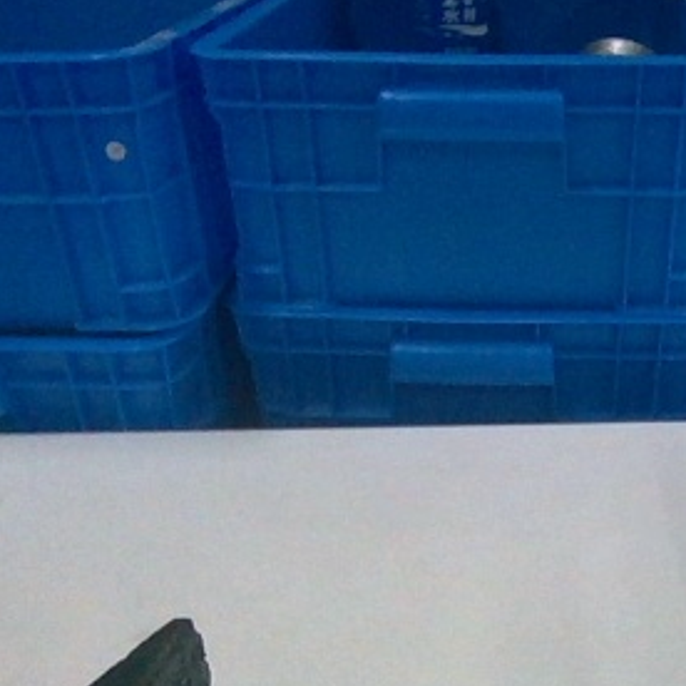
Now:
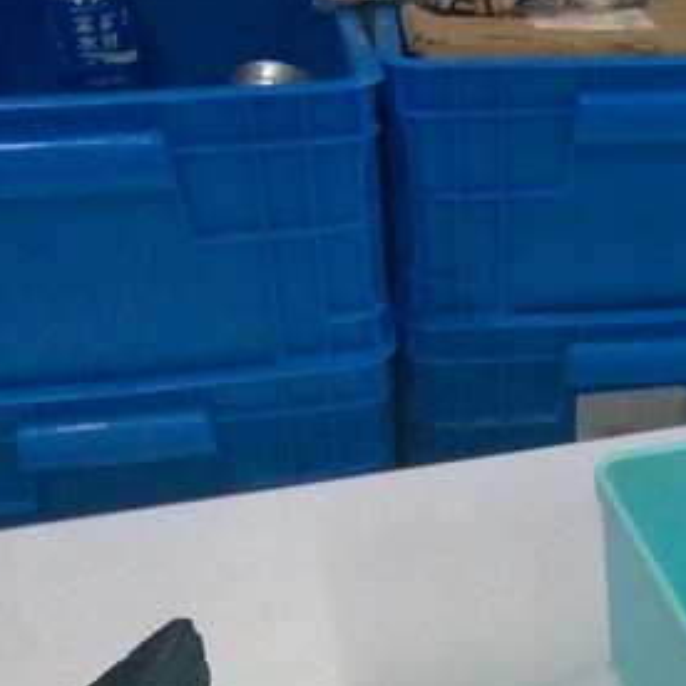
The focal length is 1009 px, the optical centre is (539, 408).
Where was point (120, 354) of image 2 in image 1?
[486, 287]
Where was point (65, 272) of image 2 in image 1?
[456, 210]
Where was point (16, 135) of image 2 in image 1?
[441, 86]
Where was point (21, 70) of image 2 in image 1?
[381, 38]
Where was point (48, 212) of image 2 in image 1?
[453, 155]
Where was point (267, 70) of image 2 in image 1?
[616, 47]
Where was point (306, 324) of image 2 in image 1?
[651, 278]
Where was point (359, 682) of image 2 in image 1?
out of view
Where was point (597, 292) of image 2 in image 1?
out of view
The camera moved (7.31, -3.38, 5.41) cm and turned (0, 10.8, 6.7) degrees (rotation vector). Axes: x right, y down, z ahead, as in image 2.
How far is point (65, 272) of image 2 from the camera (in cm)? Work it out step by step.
Same point in image 1: (456, 210)
Lens distortion: small
Without the rotation = (456, 210) rotated by (0, -10.8, -6.7) degrees = (236, 226)
Parallax in x = 236 − 65 = 171 px
Pixels from centre = 236 − 539 = -303 px
Depth = (focal length × move right − pixels from centre × move ahead) / parallax = (1009 × 7.31 − (-303) × 5.41) / 171 = (7375.79 − (-1639.23)) / 171 = 9015.02 / 171 = 52.7 cm
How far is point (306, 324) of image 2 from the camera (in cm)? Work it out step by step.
Same point in image 1: (651, 278)
Lens distortion: small
Without the rotation = (651, 278) rotated by (0, -10.8, -6.7) degrees = (445, 277)
Parallax in x = 445 − 306 = 139 px
Pixels from centre = 445 − 539 = -94 px
Depth = (focal length × move right − pixels from centre × move ahead) / parallax = (1009 × 7.31 − (-94) × 5.41) / 139 = (7375.79 − (-508.54)) / 139 = 7884.33 / 139 = 56.7 cm
